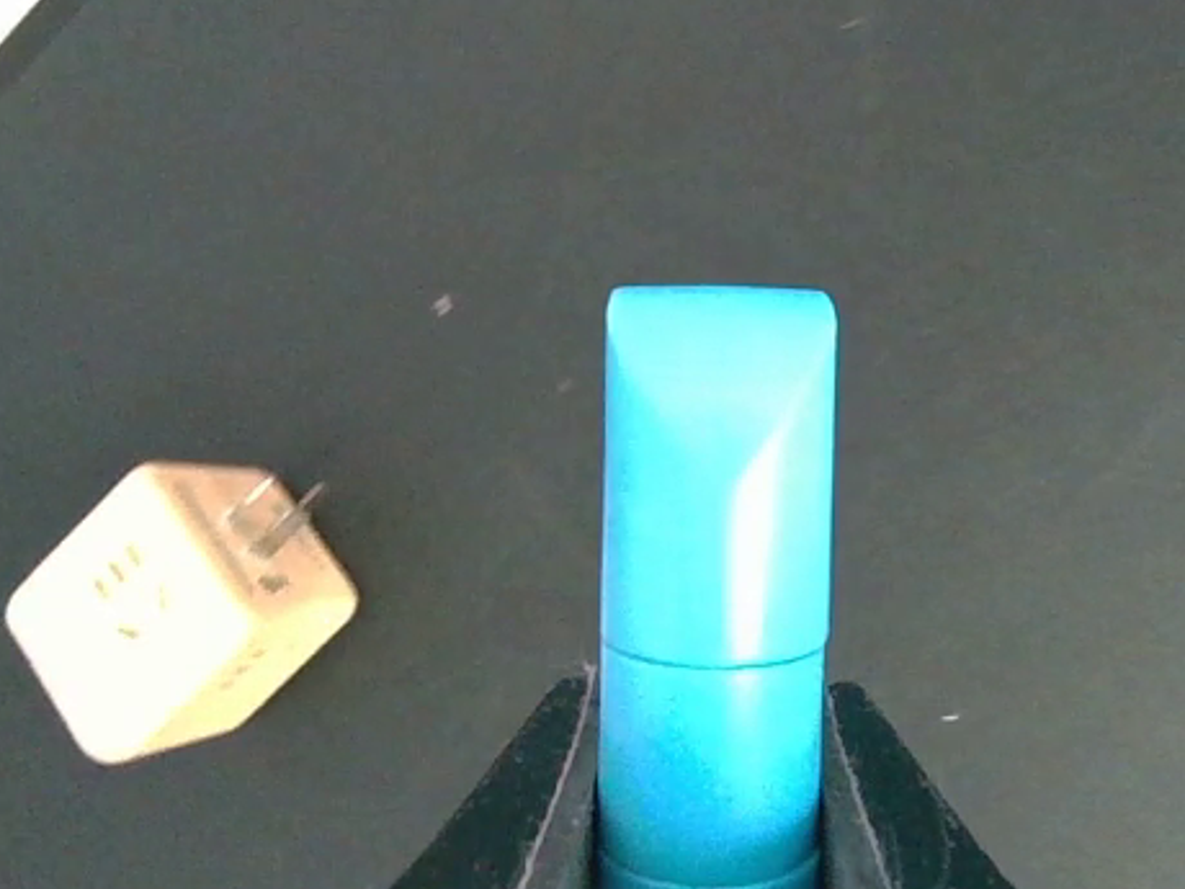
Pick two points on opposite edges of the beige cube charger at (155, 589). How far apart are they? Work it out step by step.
Physical span ≈ 7.1 cm
Edge pixels: (85, 517), (264, 702)
Span in pixels = √((264 − 85)² + (702 − 517)²) = 257 px
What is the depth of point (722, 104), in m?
0.293
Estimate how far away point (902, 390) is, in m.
0.270
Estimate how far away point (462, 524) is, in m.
0.298
